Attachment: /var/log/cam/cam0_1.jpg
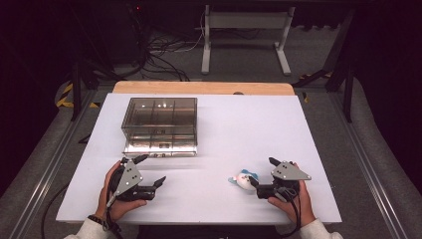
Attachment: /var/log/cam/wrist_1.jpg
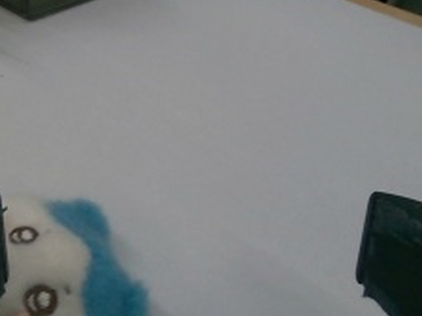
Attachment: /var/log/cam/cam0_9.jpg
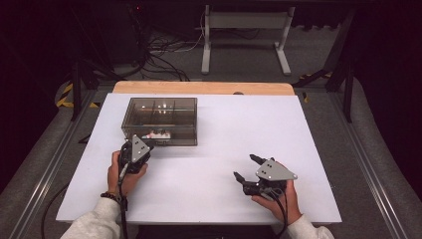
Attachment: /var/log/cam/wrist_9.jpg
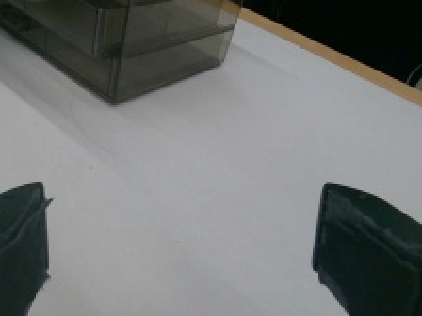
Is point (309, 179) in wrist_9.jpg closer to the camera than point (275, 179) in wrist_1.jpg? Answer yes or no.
No

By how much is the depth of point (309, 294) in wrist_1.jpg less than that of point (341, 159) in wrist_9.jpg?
15.2 cm

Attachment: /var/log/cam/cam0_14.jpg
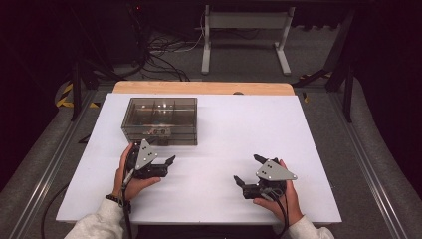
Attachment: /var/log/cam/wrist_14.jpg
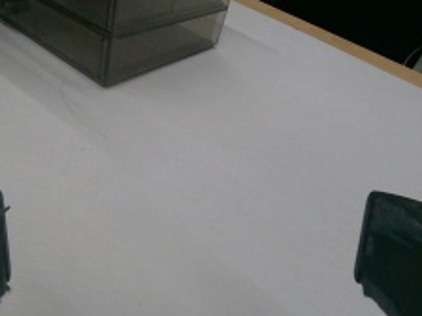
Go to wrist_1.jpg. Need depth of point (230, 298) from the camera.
About 14.3 cm

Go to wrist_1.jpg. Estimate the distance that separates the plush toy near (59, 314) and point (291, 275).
About 8.8 cm

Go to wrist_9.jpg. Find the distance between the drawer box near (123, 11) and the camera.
About 24.4 cm

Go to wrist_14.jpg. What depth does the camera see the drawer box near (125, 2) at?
About 24.6 cm

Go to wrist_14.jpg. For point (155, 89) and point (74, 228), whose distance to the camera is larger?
Point (155, 89)

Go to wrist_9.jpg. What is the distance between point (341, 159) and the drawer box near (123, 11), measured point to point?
About 17.8 cm

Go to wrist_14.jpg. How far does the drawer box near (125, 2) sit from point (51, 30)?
About 7.1 cm

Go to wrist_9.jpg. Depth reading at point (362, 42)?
About 171.9 cm

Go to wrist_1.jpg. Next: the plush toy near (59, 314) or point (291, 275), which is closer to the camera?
The plush toy near (59, 314)

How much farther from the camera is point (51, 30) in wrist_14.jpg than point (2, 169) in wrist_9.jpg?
7.8 cm

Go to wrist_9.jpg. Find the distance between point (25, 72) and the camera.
About 28.4 cm

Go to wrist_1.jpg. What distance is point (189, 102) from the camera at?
About 22.9 cm

